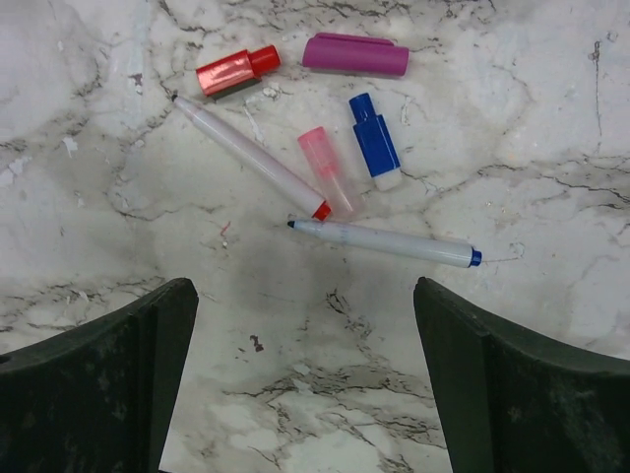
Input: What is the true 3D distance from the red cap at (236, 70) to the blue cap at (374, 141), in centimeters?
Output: Just about 6 centimeters.
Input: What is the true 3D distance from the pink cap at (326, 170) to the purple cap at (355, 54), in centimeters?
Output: Just about 5 centimeters.
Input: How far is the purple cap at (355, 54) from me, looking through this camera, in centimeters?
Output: It's roughly 15 centimeters from the lens.
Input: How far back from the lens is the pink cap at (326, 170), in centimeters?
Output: Roughly 17 centimeters.
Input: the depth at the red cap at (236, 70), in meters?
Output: The depth is 0.16 meters.
